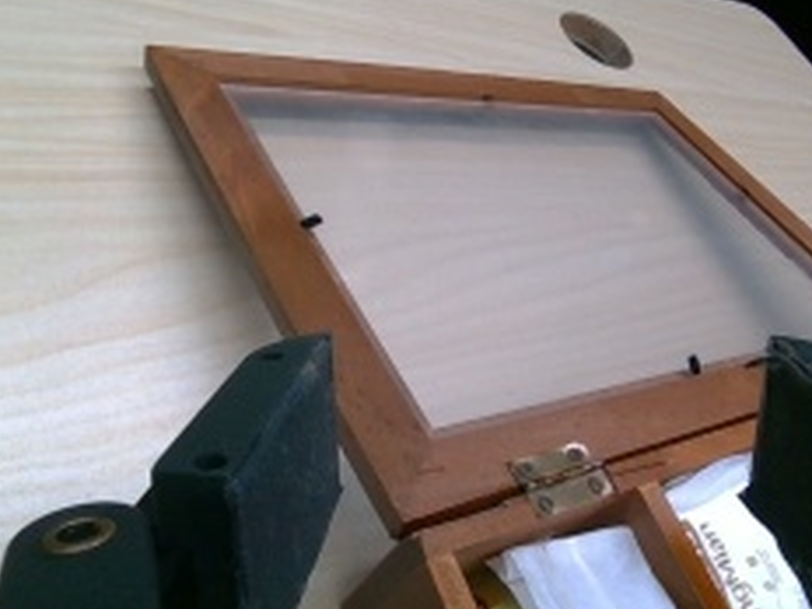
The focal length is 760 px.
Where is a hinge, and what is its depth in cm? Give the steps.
Pixel: (561, 477)
Edges: (553, 453), (571, 507)
Span in the image = √((571 - 553)² + (507 - 453)²) = 57 px
Physical span ≈ 1.4 cm
Depth = focal length · physical span / span in the image = 760 · 1.4 / 57 = 18.7 cm
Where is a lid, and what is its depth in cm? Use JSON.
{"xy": [551, 271], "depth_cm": 30.4}
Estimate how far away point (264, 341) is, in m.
0.223
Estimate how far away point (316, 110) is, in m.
0.286
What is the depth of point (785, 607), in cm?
20.8
